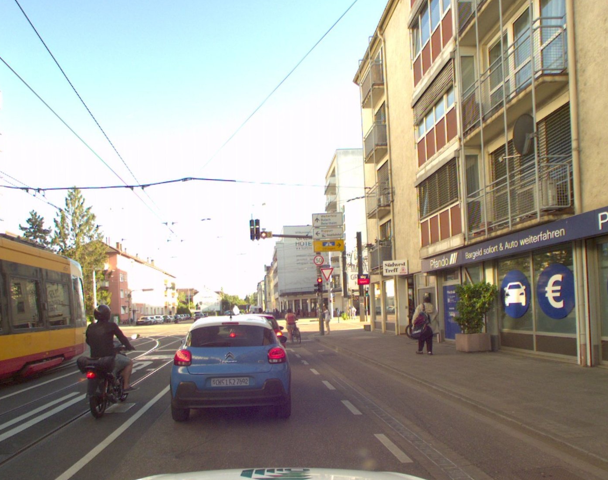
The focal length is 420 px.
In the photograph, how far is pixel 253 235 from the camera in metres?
23.4

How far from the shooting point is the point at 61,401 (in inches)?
274

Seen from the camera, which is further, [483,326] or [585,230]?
[483,326]

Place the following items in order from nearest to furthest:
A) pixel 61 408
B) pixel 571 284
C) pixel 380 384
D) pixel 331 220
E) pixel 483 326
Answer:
1. pixel 61 408
2. pixel 380 384
3. pixel 571 284
4. pixel 483 326
5. pixel 331 220

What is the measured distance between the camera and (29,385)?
8.76 metres

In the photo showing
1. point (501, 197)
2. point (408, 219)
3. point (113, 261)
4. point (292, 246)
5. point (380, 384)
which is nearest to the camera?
point (380, 384)

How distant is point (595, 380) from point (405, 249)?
37.6 feet

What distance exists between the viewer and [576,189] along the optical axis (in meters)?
9.00

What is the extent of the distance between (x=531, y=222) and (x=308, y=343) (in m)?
11.7

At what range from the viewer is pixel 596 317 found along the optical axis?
8485mm

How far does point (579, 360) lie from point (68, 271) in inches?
508

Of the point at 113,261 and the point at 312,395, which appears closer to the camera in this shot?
the point at 312,395

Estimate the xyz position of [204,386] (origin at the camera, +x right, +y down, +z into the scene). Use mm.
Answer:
(-1325, 1910, 5296)

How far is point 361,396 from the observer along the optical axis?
24.0 feet

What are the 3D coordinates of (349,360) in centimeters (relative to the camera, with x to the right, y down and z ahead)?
(132, 350, 1217)

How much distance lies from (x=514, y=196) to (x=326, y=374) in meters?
5.78

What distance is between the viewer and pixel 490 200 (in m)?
12.1

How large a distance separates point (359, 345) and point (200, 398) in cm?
1071

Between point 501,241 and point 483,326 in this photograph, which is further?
point 483,326

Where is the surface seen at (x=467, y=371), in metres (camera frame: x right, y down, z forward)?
(3.25, 2.62, 8.44)

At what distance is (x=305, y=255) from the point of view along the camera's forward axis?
75108mm

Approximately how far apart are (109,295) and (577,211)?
59.9 metres

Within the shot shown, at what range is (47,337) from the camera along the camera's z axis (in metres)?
10.1
